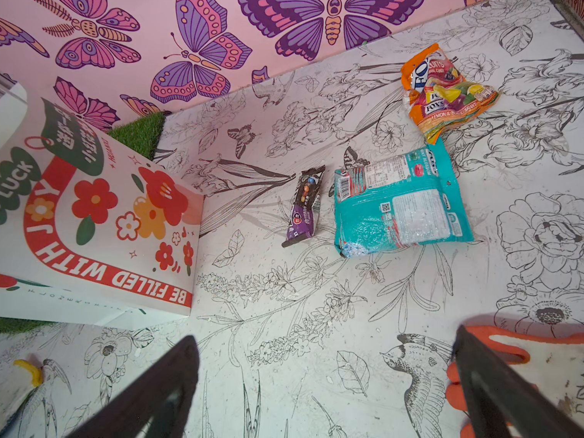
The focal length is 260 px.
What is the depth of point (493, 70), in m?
0.413
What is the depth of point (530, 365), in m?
0.231
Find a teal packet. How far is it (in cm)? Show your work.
Pixel: (397, 197)
Opposite edges: (336, 225), (458, 189)
Apparent size = √((458 - 336)² + (225 - 189)²) = 127 px
Actual size ≈ 16.4 cm
Distance = focal length · actual size / apparent size = 260 · 16.4 / 127 = 33.6 cm
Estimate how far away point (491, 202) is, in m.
0.326
